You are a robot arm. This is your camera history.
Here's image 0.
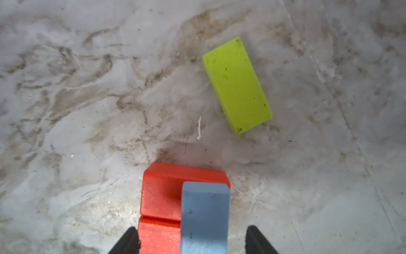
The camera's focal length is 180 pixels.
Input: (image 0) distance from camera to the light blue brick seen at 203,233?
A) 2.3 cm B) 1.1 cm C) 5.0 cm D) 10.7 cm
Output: D)
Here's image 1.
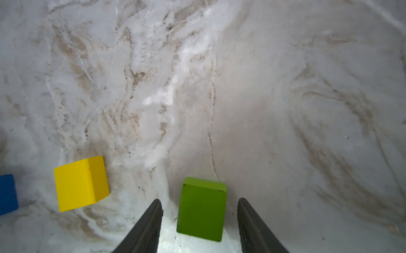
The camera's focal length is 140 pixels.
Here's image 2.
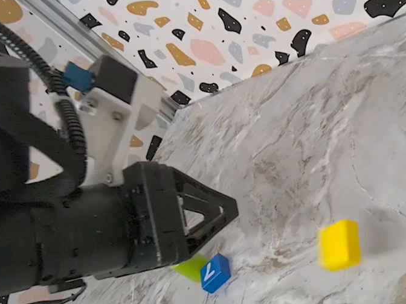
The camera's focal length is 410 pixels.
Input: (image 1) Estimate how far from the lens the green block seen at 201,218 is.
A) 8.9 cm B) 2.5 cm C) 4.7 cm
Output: A)
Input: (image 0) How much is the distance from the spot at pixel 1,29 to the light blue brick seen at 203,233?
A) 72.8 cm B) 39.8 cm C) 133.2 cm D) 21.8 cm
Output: D)
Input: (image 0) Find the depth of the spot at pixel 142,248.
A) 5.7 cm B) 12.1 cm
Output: B)
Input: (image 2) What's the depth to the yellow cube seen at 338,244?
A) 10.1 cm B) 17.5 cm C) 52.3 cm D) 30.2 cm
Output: D)
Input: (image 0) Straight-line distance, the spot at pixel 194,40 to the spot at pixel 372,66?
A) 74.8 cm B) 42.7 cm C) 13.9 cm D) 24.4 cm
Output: C)
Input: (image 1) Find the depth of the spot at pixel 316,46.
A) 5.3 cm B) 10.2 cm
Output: B)
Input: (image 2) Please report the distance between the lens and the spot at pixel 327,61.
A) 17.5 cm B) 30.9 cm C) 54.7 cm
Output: C)
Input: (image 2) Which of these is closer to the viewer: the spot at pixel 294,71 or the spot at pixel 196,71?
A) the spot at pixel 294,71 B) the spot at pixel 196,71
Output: A)
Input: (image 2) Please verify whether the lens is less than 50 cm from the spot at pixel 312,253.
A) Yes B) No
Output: A)
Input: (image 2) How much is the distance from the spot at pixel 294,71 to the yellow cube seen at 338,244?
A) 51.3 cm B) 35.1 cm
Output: B)
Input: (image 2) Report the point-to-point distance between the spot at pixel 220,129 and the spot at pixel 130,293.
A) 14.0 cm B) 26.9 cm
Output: B)
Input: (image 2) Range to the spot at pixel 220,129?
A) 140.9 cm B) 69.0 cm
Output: B)
